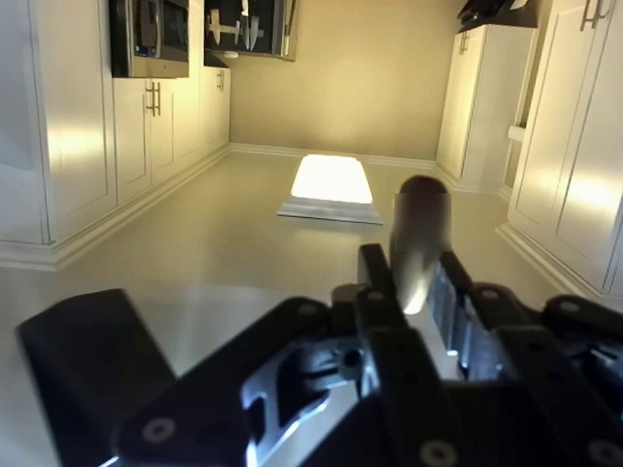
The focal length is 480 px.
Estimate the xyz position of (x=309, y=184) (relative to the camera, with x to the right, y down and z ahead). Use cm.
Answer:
(-0.8, -27.6, 268.3)

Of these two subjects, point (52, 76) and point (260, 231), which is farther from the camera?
point (260, 231)

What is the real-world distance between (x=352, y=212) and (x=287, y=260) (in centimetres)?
67.7

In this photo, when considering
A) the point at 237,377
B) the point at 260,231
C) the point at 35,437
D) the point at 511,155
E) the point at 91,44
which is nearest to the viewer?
the point at 237,377

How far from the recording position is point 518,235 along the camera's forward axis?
218.1 cm

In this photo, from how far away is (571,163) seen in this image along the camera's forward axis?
179.2cm

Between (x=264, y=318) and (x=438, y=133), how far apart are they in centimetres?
396.6

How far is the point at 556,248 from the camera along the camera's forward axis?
6.065 ft

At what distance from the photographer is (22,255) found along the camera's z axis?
153.4 centimetres

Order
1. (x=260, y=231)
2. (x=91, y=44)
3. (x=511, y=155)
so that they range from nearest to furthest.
(x=91, y=44) < (x=260, y=231) < (x=511, y=155)

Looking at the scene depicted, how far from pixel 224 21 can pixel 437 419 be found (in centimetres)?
331.2

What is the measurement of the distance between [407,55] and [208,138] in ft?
5.50

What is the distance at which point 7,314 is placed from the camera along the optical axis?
1.26m

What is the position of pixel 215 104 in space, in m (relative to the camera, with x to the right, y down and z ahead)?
(-0.665, -0.898, 3.340)

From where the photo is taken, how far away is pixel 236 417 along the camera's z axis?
0.290 feet

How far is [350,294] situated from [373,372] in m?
0.04

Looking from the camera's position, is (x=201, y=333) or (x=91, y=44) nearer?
(x=201, y=333)

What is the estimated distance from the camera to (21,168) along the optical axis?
1459mm

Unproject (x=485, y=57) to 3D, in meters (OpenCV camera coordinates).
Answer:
(1.134, -1.147, 3.072)

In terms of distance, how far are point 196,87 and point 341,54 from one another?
4.308 ft

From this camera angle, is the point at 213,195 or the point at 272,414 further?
the point at 213,195

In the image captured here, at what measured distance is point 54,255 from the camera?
1.53 metres

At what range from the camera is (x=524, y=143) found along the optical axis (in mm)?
2254
